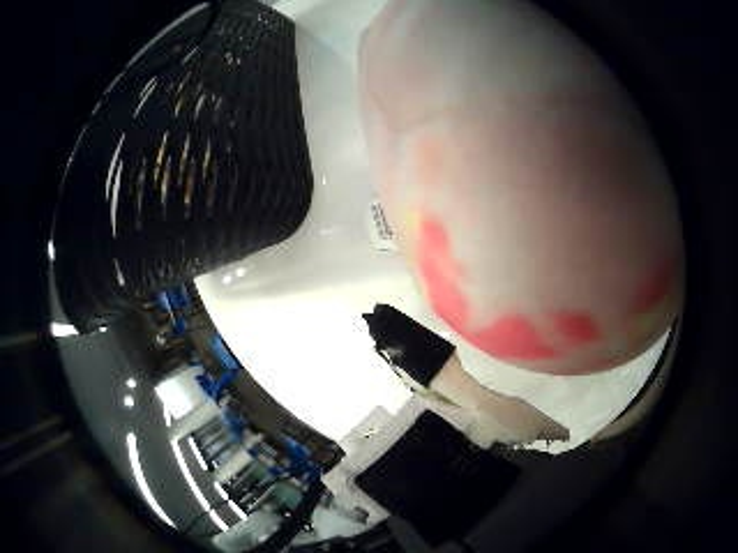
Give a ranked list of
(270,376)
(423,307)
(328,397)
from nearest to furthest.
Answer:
1. (423,307)
2. (328,397)
3. (270,376)

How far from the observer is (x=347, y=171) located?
0.092 metres

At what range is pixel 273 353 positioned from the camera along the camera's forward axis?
0.178 meters

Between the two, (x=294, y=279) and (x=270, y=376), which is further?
(x=270, y=376)

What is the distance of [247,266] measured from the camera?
15.6 cm

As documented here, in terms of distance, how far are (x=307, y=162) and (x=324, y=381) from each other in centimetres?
18.4

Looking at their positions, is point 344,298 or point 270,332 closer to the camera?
point 344,298

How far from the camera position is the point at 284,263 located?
0.430ft

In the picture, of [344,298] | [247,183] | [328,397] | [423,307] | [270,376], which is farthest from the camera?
[270,376]

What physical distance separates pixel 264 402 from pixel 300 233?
3.684 m

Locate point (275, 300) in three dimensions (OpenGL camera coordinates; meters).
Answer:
(-0.083, -0.026, -0.148)

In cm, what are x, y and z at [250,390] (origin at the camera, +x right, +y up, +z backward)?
(-220.8, -226.1, -249.8)

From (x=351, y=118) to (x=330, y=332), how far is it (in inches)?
5.77

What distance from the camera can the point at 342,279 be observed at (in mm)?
111

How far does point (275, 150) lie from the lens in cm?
7.3

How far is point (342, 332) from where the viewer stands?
123mm

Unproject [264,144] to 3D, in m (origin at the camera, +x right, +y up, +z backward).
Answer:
(-0.051, 0.064, -0.065)

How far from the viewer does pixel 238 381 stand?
269.1 cm

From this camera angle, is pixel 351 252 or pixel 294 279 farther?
pixel 294 279

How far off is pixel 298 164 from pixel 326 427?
0.290m

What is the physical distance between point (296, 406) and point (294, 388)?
52 millimetres

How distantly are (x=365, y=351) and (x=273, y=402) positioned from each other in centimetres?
318.9

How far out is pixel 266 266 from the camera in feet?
0.466
